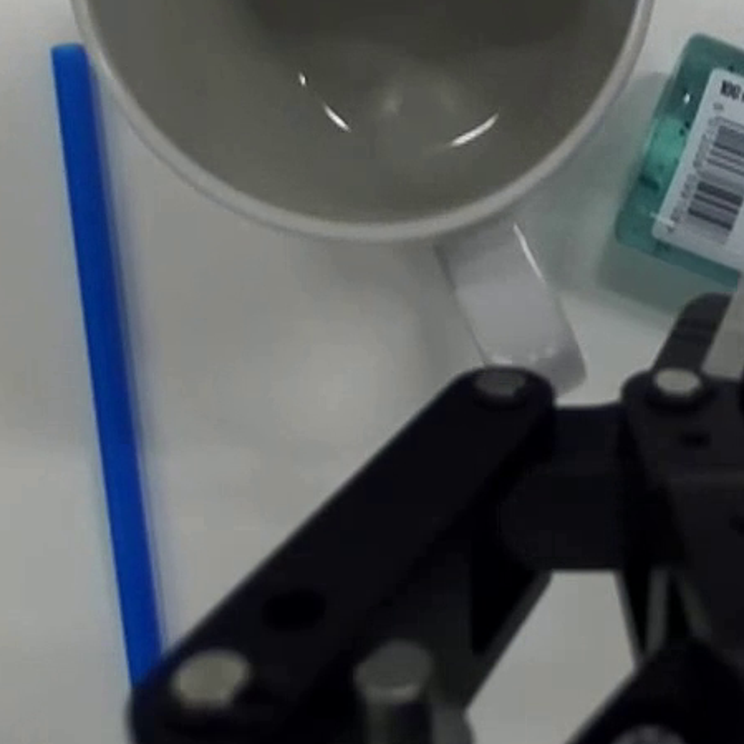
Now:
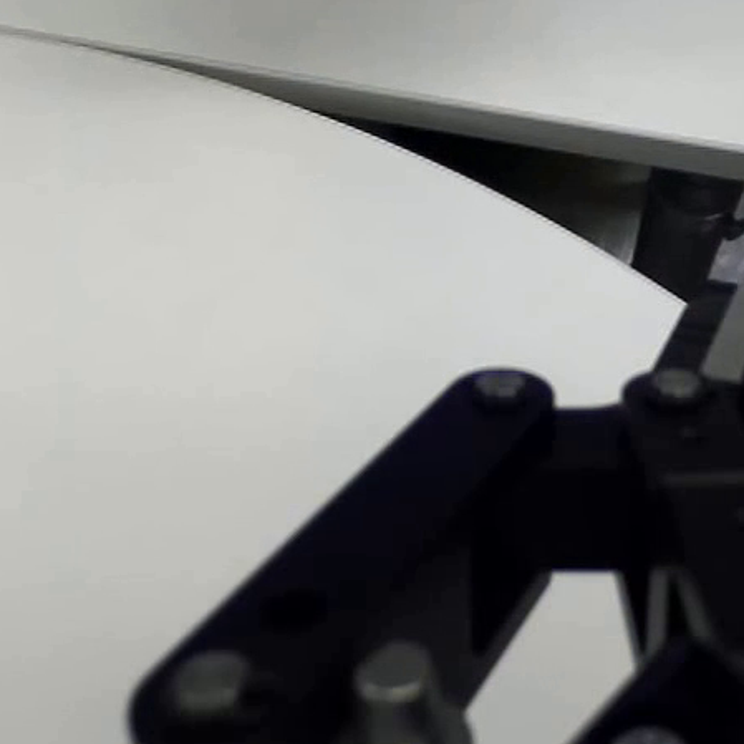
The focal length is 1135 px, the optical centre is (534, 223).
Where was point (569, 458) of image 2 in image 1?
on the gripper
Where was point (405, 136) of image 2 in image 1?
out of view
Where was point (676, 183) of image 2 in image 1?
out of view
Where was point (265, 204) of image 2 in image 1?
out of view
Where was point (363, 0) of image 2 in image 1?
out of view
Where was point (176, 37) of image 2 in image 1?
out of view
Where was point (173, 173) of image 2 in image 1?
out of view
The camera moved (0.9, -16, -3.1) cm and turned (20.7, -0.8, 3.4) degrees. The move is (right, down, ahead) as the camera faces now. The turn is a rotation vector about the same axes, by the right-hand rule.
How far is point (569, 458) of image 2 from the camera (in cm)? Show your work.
In image 1: it moves with the camera, so can't triangulate
Estimated depth ≈ 12.8 cm
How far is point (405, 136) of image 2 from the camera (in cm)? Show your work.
In image 1: out of view, so can't triangulate
Estimated depth ≈ 45.1 cm
